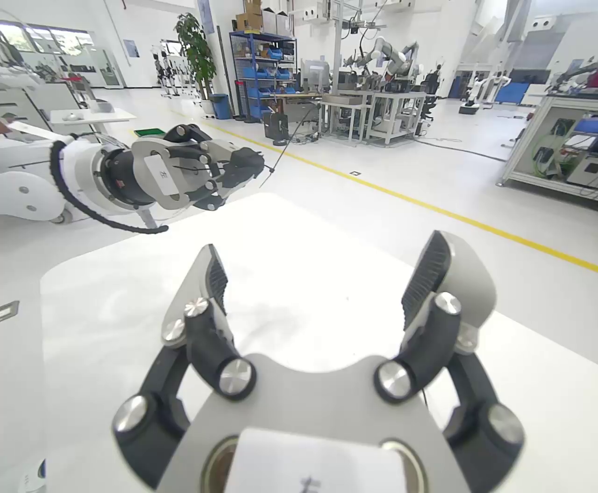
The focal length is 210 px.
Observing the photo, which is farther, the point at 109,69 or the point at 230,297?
the point at 109,69

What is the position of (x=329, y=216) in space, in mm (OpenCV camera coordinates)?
(108, -123, 1894)

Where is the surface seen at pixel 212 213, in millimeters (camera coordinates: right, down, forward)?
(-332, -54, 657)

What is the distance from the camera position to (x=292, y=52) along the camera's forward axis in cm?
424.2

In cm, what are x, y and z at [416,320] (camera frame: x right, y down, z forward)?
(3.4, 3.1, 7.2)

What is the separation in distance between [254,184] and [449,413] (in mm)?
2375

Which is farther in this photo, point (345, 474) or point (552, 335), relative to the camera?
point (552, 335)

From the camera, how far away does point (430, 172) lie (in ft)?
9.097

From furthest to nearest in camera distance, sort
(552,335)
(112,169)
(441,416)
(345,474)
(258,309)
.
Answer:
1. (552,335)
2. (258,309)
3. (441,416)
4. (112,169)
5. (345,474)

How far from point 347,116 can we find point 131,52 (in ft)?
18.079

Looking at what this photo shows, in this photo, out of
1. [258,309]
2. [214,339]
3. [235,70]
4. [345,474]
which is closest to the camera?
[345,474]

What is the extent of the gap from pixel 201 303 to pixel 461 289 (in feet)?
0.316

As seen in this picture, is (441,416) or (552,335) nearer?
(441,416)

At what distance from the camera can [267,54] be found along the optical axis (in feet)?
13.303

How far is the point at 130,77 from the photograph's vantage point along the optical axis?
5.143m

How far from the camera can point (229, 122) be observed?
4462mm

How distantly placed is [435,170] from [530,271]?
183.2 centimetres

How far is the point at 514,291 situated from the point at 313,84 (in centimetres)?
419.0

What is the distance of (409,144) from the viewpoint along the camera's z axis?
3.803 m

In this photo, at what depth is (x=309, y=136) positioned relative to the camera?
12.402 ft

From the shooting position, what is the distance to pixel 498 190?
2382mm

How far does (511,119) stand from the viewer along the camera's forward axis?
15.999ft

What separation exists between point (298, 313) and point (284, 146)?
3.474 meters
